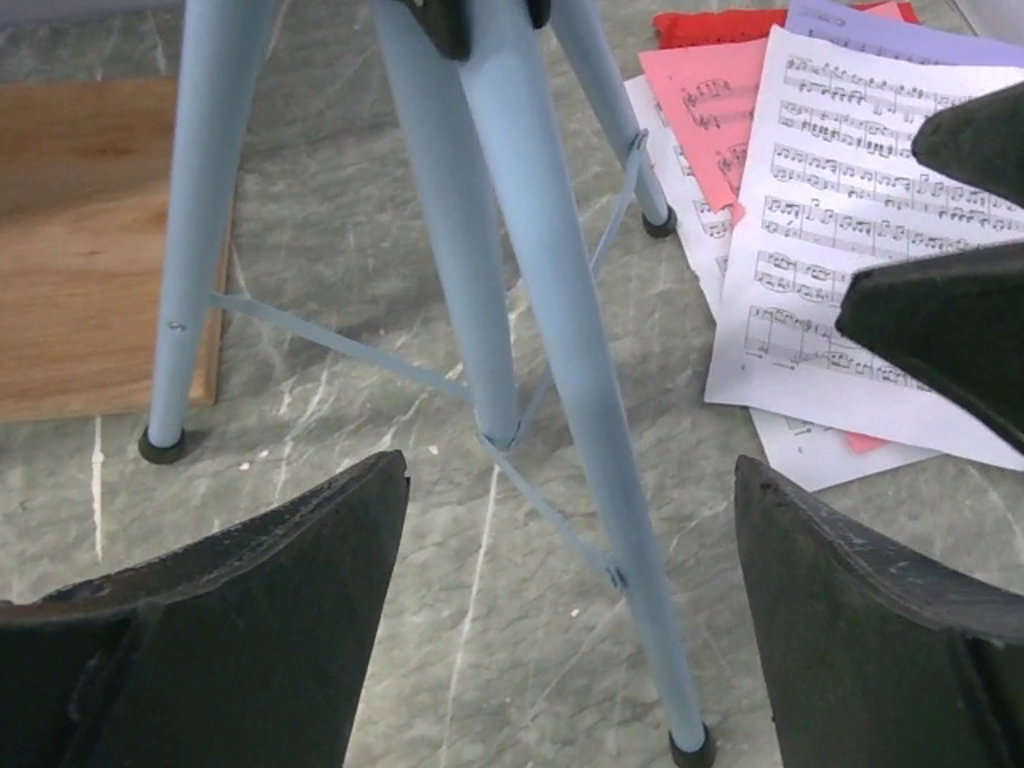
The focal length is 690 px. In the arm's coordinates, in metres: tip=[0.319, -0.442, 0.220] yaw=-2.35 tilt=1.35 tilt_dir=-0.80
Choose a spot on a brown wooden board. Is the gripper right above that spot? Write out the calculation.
Brown wooden board: at (45, 152)
Where the gripper would land: (535, 612)
Offset right in the picture: about -0.299 m
Offset up in the picture: about 0.246 m
Picture right, in the arm's axes = (cos(yaw), sin(yaw)) = (cos(-2.35), sin(-2.35)) = (-0.703, -0.711)
Picture up, in the arm's axes = (-sin(yaw), cos(yaw)) = (0.711, -0.703)
Move = offset right * picture right + offset up * picture up = -0.299 * (-0.703, -0.711) + 0.246 * (0.711, -0.703) = (0.385, 0.040) m
Target = tip + move = (0.319, -0.442) + (0.385, 0.040) = (0.704, -0.402) m
Length of the move = sqrt(0.385^2 + 0.040^2) = 0.387 m
Lined up (within 0.02 m)? 0.387 >= 0.02, so no
